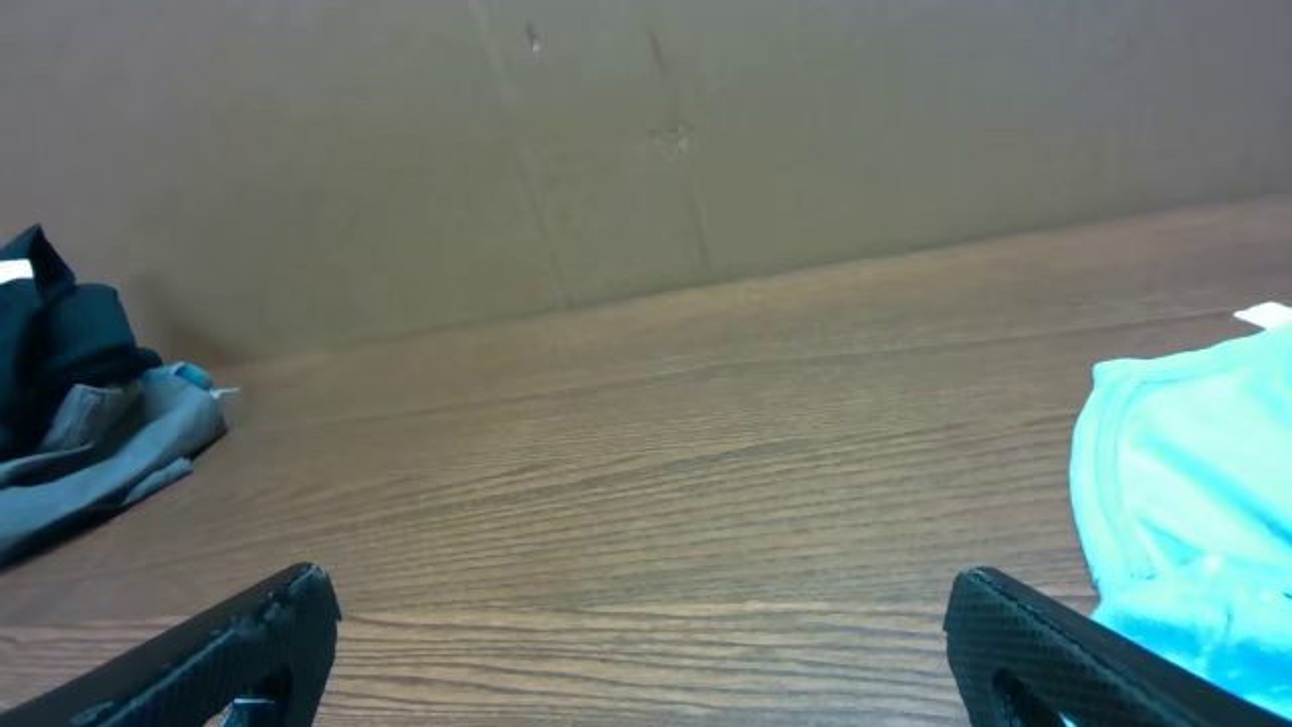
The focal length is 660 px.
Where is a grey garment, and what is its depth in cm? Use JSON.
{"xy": [128, 433], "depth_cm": 56.6}
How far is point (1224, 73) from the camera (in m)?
0.489
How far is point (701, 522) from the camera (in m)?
0.363
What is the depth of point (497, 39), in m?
0.550
